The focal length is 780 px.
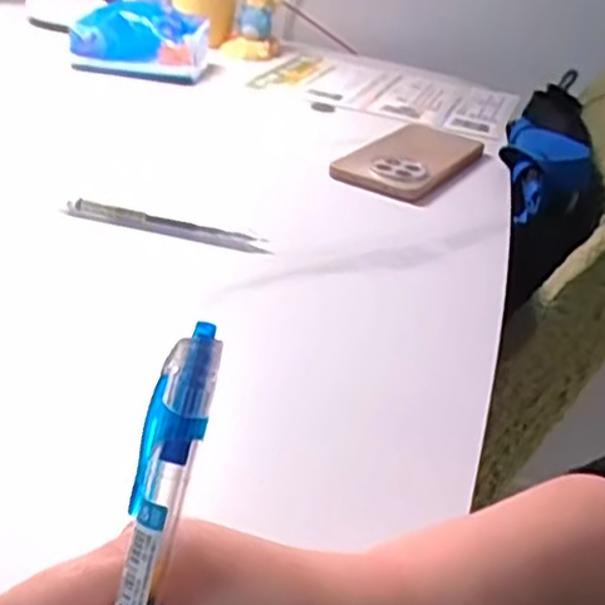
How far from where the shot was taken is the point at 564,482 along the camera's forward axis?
28.8 cm

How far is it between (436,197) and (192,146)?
1.041ft

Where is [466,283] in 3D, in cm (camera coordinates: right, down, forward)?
(11.0, -1.3, 52.7)

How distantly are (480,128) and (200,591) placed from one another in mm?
657

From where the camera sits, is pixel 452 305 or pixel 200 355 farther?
pixel 452 305

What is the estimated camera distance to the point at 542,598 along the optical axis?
241mm

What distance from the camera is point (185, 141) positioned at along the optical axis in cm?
81.8

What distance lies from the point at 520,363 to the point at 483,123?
0.293 m

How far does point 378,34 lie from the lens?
3.329ft

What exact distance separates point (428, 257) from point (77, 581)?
1.207 feet

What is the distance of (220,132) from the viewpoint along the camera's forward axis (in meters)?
0.807

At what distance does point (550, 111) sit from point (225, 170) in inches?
13.35

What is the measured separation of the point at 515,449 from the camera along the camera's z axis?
65.6 cm

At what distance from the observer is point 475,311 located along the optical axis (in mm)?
523

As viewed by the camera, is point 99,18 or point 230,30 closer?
point 99,18

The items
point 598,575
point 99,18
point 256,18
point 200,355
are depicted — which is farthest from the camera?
point 256,18

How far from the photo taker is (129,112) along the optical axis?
2.699 ft

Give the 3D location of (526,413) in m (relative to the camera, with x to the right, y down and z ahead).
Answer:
(0.177, 0.088, 0.620)

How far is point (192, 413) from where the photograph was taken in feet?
0.573

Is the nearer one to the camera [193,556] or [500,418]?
[193,556]

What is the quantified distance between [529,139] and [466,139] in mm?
57

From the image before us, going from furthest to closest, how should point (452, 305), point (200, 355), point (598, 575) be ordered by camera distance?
point (452, 305), point (598, 575), point (200, 355)

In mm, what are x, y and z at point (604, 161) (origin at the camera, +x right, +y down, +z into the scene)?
(283, -133, 737)
